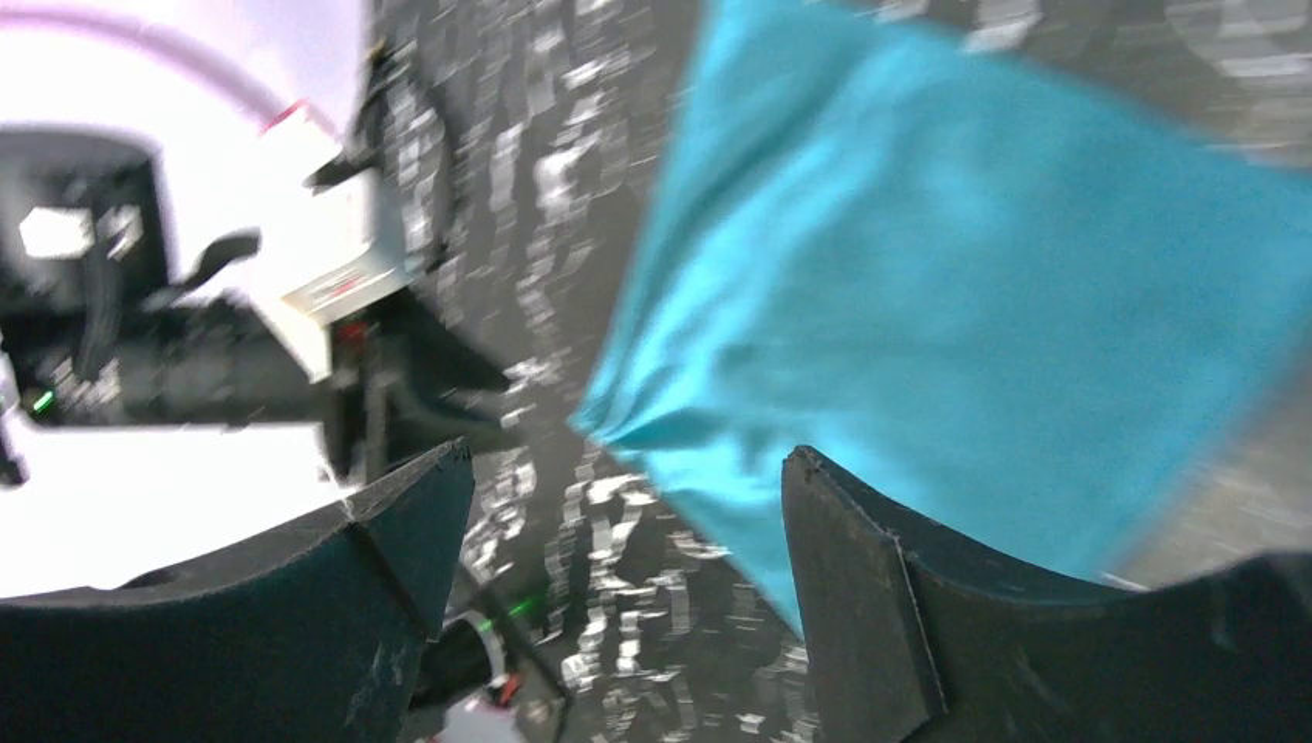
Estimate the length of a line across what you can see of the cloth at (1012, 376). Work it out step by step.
Actual size ≈ 25.4 cm
Edges: (636, 254), (1220, 444)
Size in pixels = √((1220 − 636)² + (444 − 254)²) = 614 px
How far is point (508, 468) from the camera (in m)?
0.509
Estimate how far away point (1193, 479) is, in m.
0.204
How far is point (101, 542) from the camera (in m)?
0.601
